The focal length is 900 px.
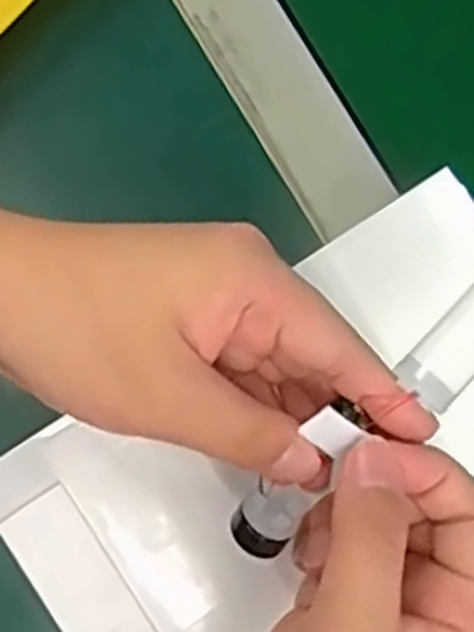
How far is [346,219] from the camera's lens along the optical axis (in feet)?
1.29

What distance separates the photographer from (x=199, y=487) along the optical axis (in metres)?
0.39

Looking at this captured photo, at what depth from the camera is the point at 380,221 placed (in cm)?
38.4

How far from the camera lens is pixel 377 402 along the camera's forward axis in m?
0.29

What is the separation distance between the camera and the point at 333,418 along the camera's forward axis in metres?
0.29

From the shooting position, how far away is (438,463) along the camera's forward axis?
0.30m

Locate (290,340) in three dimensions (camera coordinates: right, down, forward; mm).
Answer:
(17, 7, 281)

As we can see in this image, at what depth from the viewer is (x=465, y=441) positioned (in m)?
0.40

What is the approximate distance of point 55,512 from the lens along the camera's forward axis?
366 mm

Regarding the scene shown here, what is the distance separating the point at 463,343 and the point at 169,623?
0.555ft

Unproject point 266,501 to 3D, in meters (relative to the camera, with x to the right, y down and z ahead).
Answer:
(0.011, 0.064, 0.319)

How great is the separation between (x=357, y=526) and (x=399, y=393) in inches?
1.69

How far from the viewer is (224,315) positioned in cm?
27.5

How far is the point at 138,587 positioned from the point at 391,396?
0.14 meters

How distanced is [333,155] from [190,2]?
0.307 feet

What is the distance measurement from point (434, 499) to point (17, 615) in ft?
0.58

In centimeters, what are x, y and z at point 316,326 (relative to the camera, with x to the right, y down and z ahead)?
(2.5, 0.3, 27.9)
